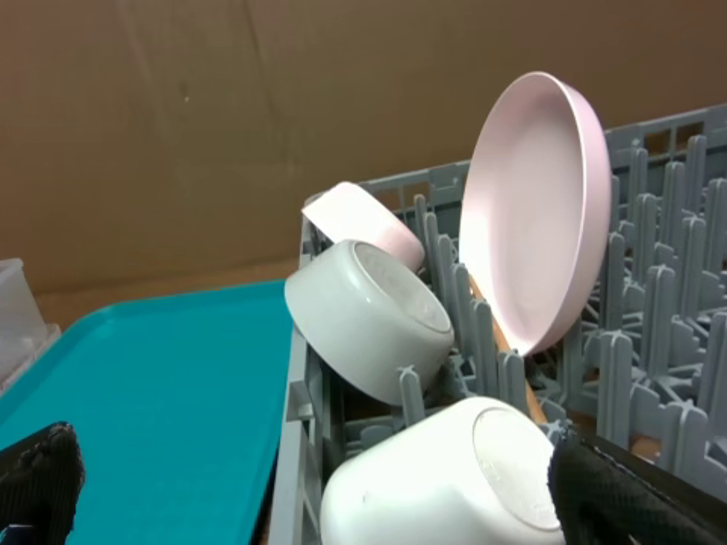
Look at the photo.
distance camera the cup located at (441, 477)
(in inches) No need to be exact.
7 in.
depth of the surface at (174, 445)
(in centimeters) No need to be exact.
37 cm.
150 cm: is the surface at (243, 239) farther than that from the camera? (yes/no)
No.
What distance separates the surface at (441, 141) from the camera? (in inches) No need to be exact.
23 in.
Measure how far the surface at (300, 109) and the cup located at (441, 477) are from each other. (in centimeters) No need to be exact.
49 cm.
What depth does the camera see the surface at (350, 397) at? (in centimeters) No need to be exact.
36 cm.
